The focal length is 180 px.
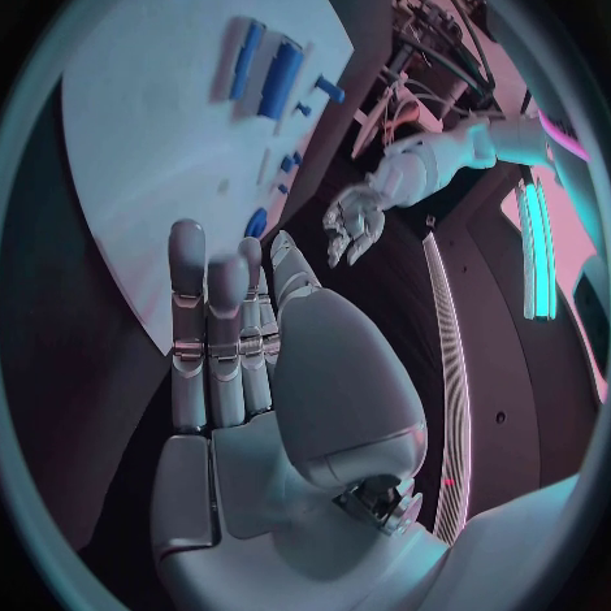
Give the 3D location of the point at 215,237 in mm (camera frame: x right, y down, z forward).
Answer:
(-122, -74, 210)

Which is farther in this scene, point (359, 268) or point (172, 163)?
point (359, 268)

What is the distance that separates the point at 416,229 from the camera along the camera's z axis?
251.1cm

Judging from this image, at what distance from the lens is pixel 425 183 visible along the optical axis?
281mm

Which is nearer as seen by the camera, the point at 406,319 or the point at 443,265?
the point at 406,319

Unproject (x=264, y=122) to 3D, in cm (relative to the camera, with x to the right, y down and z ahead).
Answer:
(-4.7, -17.1, 15.8)

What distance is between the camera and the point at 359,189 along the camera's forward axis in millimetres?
351

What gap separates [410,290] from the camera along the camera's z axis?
64.36 inches

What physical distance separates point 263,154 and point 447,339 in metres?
2.194

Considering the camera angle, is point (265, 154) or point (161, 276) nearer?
point (161, 276)

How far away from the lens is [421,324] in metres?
1.532

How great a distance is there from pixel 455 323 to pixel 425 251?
4.251ft

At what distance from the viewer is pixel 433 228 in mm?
2388

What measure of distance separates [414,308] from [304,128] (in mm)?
1714

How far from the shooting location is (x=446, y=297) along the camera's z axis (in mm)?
1788

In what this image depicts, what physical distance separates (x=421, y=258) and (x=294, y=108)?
2718 millimetres

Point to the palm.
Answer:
(256,490)

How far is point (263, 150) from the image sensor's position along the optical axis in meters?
0.194
